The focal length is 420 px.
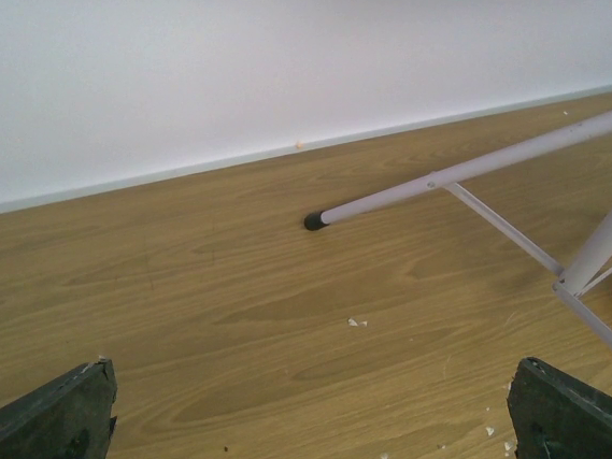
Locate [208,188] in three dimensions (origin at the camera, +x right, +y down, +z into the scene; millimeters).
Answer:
(-117, -49, 505)

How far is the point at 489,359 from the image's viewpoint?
36.2 centimetres

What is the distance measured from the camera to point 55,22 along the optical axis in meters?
0.391

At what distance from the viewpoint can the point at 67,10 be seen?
389mm

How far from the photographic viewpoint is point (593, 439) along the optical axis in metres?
0.066

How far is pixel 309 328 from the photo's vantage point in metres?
0.380

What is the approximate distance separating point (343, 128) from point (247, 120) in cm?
14.2

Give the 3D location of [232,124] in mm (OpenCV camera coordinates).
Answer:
(-92, -133, 534)

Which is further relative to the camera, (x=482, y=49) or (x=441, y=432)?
(x=482, y=49)

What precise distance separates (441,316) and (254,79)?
33.8 cm

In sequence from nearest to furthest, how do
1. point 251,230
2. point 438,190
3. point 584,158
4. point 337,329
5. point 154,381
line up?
point 154,381, point 337,329, point 251,230, point 438,190, point 584,158

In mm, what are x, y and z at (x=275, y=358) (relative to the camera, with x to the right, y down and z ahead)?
(-26, 111, 360)

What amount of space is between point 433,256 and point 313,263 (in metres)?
0.127

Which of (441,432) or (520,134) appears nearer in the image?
(441,432)

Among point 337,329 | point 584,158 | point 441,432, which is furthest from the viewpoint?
point 584,158

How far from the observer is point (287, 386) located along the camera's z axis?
0.343 m

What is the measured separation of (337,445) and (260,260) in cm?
19.0

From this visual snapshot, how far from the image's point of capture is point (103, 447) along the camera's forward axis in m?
0.090

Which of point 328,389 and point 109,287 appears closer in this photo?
point 328,389

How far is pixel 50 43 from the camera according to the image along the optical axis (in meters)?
0.402

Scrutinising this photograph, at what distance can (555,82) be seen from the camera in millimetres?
686

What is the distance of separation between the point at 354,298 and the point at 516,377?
0.314 meters

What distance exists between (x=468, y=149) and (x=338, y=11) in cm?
24.9
